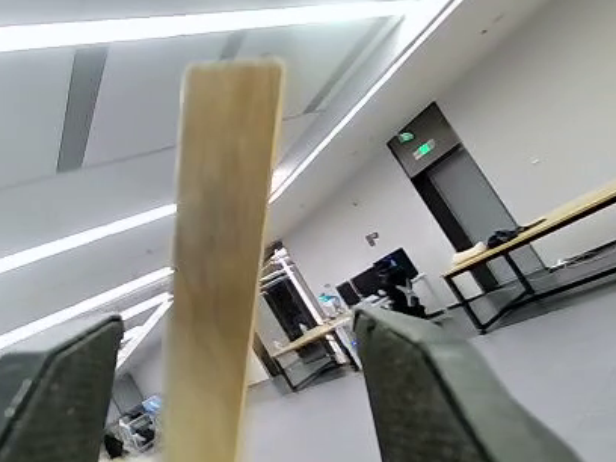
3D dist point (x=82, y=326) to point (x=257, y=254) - 0.04m
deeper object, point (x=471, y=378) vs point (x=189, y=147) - Point (x=189, y=147)
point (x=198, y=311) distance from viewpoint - 0.10m
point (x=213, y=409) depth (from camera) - 0.10m
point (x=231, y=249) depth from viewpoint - 0.10m
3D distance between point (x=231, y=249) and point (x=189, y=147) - 0.03m
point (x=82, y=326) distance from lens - 0.08m
